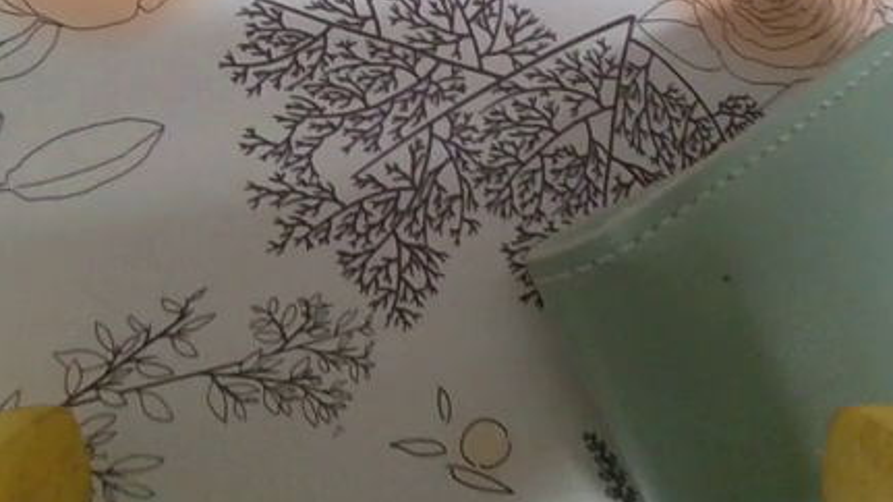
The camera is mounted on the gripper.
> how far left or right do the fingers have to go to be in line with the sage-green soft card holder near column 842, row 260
49mm to the right
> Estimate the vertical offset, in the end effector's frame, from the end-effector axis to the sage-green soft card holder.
10mm up
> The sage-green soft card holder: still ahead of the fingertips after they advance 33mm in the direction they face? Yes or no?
no
